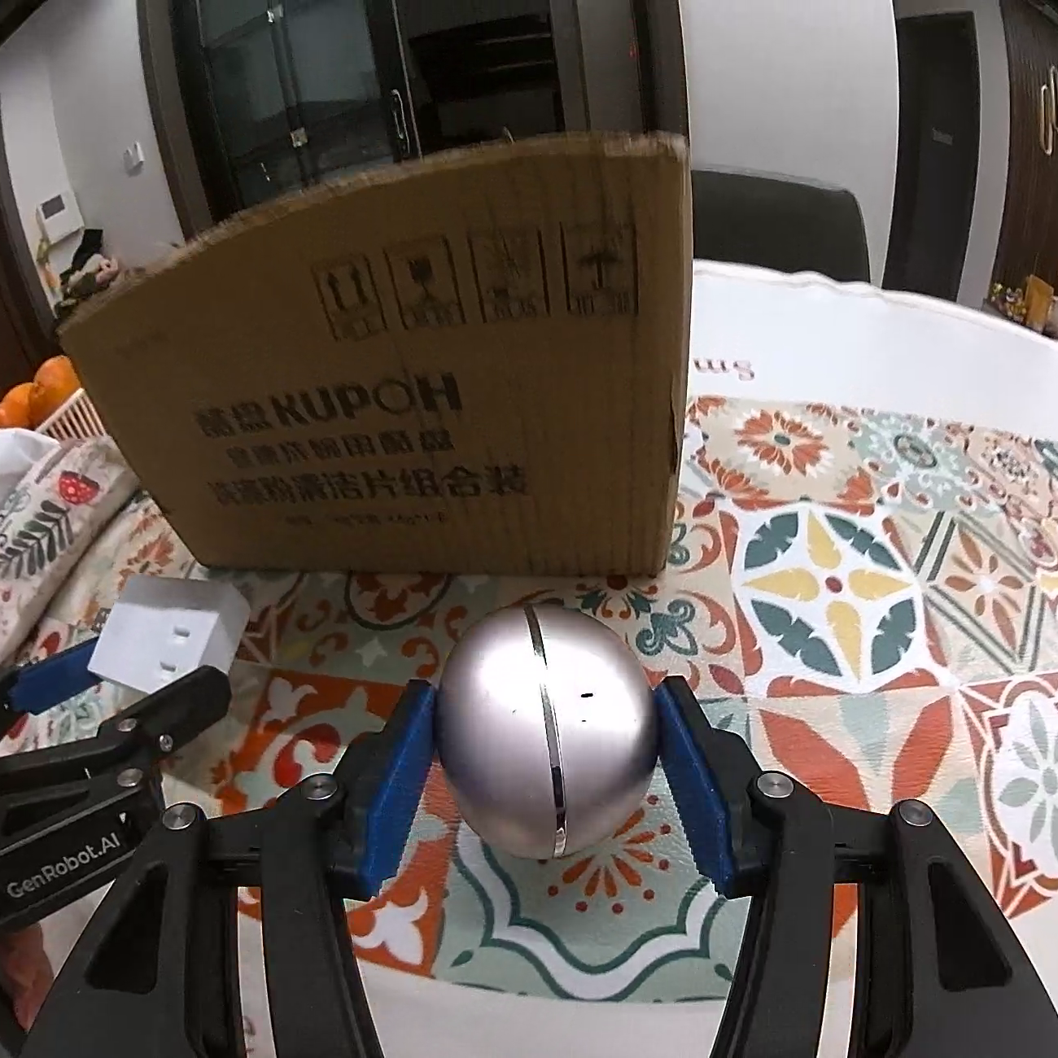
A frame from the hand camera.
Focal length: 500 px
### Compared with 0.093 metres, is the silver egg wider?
No

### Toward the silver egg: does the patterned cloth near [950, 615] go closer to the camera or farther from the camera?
closer

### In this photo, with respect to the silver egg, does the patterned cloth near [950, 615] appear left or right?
right

